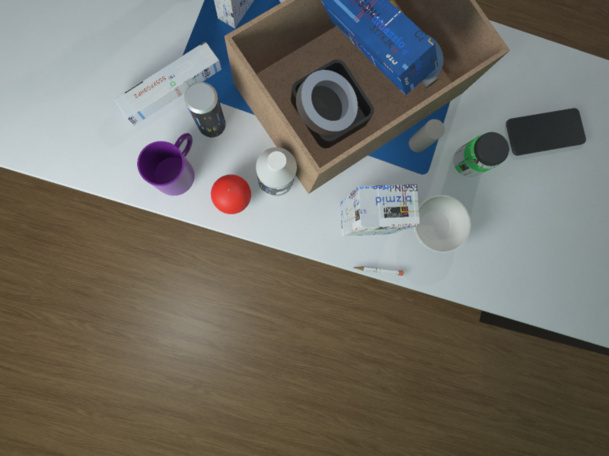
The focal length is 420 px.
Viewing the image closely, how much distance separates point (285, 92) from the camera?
81.6 cm

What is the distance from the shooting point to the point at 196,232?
164.4cm

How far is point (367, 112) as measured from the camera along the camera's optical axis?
801mm

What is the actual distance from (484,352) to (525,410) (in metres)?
0.28

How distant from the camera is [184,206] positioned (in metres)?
0.78

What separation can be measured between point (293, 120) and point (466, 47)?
339 mm

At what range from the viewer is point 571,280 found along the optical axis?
0.83 meters

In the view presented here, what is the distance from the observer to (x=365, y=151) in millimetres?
731

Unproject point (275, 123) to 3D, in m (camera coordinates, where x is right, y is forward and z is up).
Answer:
(-0.047, 0.687, 0.172)

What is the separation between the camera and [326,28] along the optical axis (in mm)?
820

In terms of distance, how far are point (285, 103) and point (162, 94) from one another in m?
0.23

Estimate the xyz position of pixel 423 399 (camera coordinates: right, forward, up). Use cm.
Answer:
(47.2, 165.5, -68.1)

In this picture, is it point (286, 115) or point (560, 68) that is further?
point (560, 68)

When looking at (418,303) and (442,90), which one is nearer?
(442,90)

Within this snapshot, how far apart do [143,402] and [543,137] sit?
61.18 inches

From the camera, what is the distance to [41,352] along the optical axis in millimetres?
1557

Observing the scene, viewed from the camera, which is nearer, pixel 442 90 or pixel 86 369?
pixel 442 90
